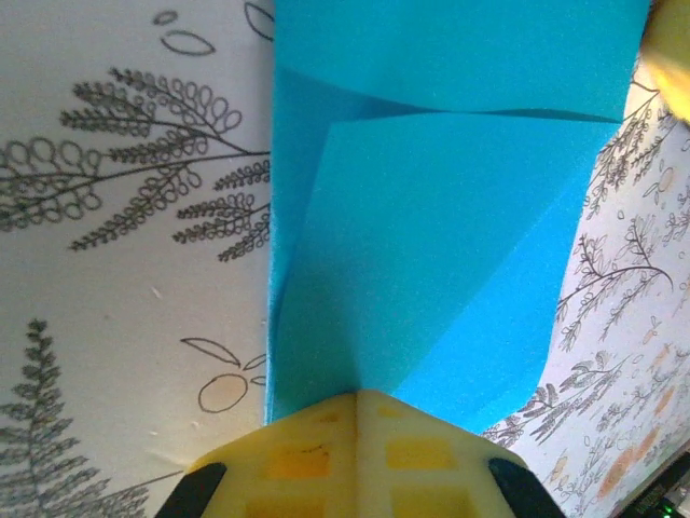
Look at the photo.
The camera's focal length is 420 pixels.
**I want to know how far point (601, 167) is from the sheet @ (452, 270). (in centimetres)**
Looks like 6.1 centimetres.

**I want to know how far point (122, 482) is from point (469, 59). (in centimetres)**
Looks like 9.3 centimetres.

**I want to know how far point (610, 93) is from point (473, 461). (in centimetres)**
Looks like 9.6 centimetres.

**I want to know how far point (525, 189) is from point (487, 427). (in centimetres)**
Looks like 8.2 centimetres.

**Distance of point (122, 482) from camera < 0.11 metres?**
yes

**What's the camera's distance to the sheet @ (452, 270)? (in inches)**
3.7 inches from the camera.

